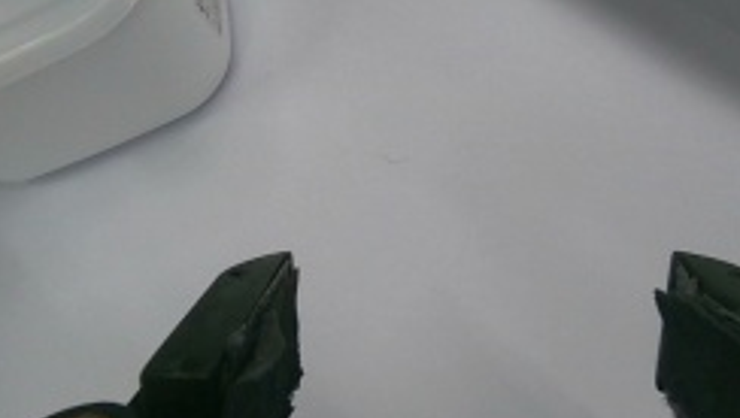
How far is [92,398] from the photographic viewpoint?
0.229 metres

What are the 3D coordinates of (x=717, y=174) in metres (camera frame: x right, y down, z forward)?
(0.101, -0.010, 0.185)

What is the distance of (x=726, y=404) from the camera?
0.256 ft

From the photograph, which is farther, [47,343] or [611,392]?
[47,343]

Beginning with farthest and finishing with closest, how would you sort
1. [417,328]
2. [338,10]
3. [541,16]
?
[338,10] → [541,16] → [417,328]

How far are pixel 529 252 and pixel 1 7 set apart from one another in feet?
0.574

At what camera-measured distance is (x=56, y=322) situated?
0.245 meters

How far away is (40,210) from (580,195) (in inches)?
8.02

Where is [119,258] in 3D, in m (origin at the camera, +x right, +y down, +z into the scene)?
(-0.090, 0.019, 0.246)

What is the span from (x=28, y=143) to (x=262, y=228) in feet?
0.299

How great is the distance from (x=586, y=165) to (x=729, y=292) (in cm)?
12.2

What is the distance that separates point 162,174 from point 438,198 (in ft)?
0.353

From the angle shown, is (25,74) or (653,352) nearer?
(653,352)

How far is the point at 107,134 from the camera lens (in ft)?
0.828

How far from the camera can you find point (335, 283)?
214 mm

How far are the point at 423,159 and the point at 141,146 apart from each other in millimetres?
113

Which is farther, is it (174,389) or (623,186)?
(623,186)

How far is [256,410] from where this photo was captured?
0.079 meters

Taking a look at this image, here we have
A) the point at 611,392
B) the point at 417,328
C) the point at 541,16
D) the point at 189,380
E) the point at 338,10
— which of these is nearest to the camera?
the point at 189,380

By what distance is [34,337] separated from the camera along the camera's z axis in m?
0.246

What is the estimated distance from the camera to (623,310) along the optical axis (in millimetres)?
181

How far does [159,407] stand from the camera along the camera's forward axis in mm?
70

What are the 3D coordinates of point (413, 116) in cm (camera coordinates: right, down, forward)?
(1.6, -3.1, 22.7)
